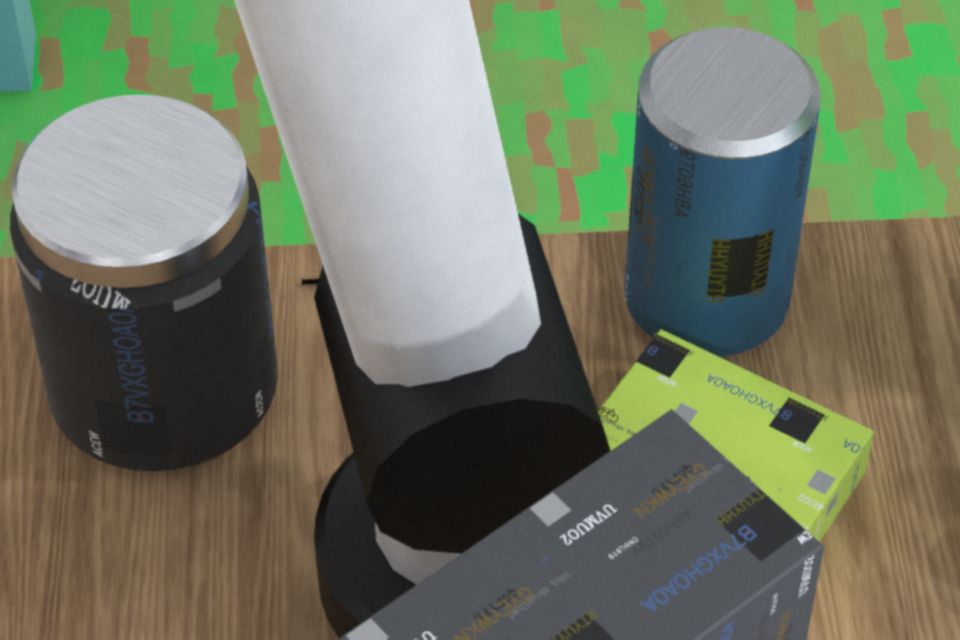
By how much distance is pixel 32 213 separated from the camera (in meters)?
0.843

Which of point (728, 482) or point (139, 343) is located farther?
point (139, 343)

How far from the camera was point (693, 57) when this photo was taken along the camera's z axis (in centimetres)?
89.1

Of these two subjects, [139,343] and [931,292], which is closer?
[139,343]

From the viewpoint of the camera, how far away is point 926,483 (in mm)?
919

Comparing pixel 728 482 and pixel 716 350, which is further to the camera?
pixel 716 350

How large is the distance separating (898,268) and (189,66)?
150.0 centimetres

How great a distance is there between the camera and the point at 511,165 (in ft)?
7.589

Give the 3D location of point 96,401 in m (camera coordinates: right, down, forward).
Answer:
(-0.139, 0.030, 0.888)

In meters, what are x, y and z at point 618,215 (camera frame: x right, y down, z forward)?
(0.129, -0.097, 2.273)

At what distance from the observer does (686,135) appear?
86.7cm

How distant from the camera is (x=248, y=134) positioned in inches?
92.10

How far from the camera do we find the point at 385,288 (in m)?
0.716

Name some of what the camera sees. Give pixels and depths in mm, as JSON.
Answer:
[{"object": "jar", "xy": [145, 281], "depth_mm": 838}]

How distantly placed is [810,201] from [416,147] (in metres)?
1.648

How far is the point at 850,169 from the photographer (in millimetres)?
2309

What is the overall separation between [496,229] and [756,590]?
144 mm

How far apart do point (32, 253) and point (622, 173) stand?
4.878 ft
